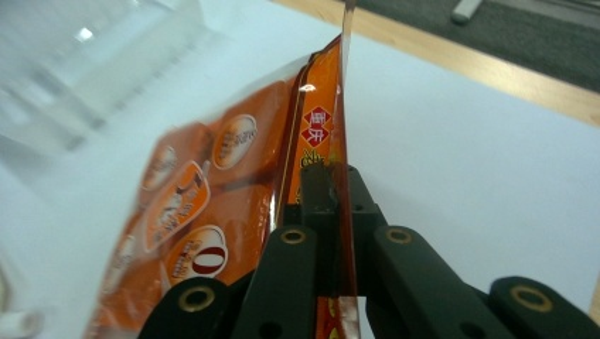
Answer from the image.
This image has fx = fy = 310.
the surface at 119,136 depth value (centimetres): 28.9
viewer distance to the surface at 371,150 (centimetres): 26.0
the surface at 384,115 range from camera (centimetres): 27.6
the surface at 361,120 to the surface at 384,115 dist (centimetres): 2.2
depth at the surface at 70,79 (centimetres): 33.1
